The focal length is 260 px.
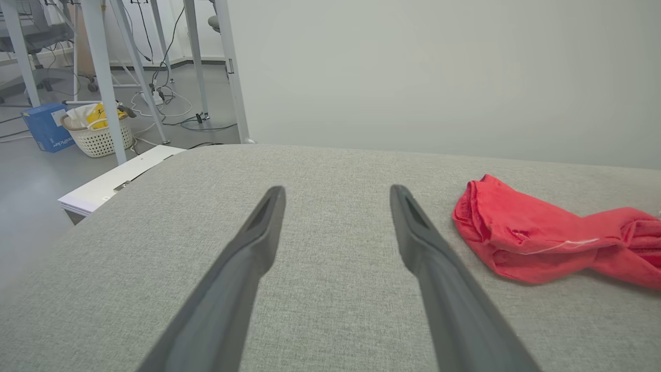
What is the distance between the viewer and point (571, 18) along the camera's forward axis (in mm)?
465

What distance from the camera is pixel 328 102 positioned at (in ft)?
2.11

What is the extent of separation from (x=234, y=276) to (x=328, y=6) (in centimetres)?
60.2

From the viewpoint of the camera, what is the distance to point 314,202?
31.0 centimetres

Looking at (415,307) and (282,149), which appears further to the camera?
(282,149)

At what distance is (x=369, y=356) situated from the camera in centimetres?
18.2

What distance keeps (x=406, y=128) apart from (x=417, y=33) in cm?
21.1

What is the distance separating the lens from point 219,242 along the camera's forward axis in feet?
0.86

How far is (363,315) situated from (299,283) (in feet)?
0.19

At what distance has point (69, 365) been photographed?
174mm

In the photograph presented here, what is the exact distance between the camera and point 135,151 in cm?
120.6

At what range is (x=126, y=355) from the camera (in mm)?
181

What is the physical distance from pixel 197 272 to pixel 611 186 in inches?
20.91

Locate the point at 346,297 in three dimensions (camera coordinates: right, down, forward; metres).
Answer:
(0.013, 0.090, 0.214)

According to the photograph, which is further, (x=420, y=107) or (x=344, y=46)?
(x=420, y=107)

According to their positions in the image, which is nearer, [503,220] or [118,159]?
[503,220]

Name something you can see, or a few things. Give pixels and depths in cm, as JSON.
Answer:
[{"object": "garment", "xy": [521, 233], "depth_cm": 21.9}, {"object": "basket", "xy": [98, 134], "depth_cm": 113.3}]

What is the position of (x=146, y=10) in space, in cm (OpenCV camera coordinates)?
(-165.3, -157.5, 220.1)
